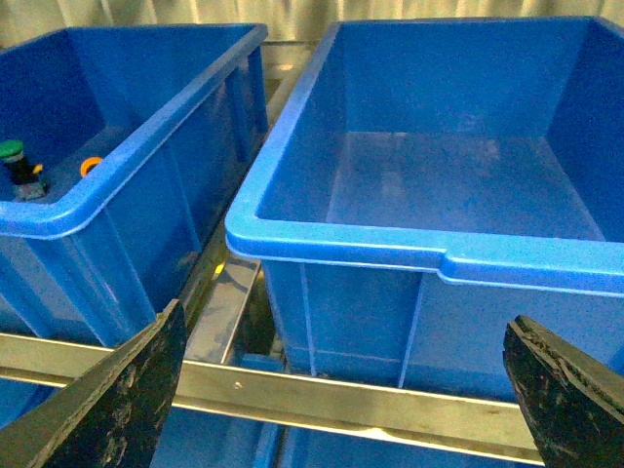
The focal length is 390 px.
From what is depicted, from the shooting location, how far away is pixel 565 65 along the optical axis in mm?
544

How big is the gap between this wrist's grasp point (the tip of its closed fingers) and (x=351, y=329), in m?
0.168

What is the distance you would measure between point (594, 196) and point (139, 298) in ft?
1.706

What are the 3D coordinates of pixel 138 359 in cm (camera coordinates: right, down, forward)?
(-3.5, 2.4, 7.8)

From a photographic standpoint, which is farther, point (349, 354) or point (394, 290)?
point (349, 354)

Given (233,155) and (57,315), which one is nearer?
(57,315)

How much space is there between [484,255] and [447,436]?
0.664 ft

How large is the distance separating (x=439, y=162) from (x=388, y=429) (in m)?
0.403

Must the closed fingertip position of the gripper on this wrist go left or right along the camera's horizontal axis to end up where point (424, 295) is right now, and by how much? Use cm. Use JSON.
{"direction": "right", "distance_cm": 5.5}

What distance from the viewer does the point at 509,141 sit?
0.618 meters

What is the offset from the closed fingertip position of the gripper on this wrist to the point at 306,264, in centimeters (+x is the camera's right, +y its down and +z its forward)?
(-1.1, -0.7, 11.9)

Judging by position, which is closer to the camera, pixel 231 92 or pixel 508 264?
pixel 508 264

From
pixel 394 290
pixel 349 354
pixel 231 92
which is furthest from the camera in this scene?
pixel 231 92

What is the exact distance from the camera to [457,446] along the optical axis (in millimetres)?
303

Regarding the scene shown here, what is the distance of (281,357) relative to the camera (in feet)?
1.061

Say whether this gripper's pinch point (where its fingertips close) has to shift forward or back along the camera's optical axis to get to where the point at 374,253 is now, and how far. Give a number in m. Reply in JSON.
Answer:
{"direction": "forward", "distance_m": 0.090}

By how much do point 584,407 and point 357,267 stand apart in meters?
0.143

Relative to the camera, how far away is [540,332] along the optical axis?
8.7cm

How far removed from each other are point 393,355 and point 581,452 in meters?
0.206

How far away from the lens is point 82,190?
0.820 ft

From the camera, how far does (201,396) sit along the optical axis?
33.3 cm

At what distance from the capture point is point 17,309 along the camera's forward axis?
0.306 m

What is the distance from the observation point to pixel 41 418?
0.208 ft

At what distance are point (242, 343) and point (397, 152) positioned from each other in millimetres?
401

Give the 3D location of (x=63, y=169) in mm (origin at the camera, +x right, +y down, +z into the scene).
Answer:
(-390, -108, 602)

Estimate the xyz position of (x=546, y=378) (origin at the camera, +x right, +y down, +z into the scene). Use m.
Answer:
(0.050, 0.030, 0.083)

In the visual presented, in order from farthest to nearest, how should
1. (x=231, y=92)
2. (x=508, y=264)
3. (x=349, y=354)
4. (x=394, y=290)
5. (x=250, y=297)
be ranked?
(x=231, y=92) > (x=250, y=297) > (x=349, y=354) > (x=394, y=290) > (x=508, y=264)
